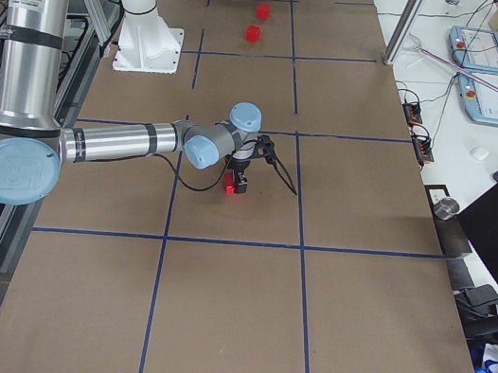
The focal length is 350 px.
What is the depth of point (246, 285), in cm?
94.9
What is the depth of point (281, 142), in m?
1.22
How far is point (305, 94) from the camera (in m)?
1.35
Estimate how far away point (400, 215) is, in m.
1.06
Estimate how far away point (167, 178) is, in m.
1.14
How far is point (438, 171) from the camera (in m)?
1.27
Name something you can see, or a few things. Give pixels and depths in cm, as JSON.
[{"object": "steel cup", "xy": [446, 208], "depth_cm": 108.5}, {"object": "orange black connector box two", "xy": [421, 143], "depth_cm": 129.7}, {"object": "orange black connector box one", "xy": [412, 110], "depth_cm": 138.7}]
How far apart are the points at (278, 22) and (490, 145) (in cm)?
99.2
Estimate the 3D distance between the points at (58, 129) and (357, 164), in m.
0.92
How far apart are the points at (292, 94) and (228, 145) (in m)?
0.62
